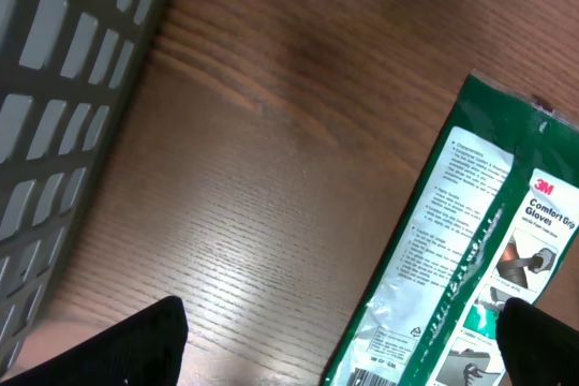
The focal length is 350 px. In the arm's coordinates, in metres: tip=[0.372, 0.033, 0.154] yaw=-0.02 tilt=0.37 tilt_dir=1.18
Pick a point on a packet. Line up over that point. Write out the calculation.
Packet: at (516, 173)
Going straight down, the gripper lands at: (306, 215)
Offset right in the picture ≈ 0.154 m
Offset up in the picture ≈ 0.032 m
Picture right, in the arm's axes = (cos(yaw), sin(yaw)) = (cos(-0.02), sin(-0.02)) = (1.000, -0.020)
Picture up, in the arm's axes = (-sin(yaw), cos(yaw)) = (0.020, 1.000)
Move = offset right × picture right + offset up × picture up = 0.154 × (1.000, -0.020) + 0.032 × (0.020, 1.000) = (0.155, 0.029) m
Goal = tip + move = (0.372, 0.033) + (0.155, 0.029) = (0.527, 0.062) m
Length of the move = √(0.155² + 0.029²) = 0.158 m
Lined up to begin with (within 0.02 m)? 0.158 ≥ 0.02, so no
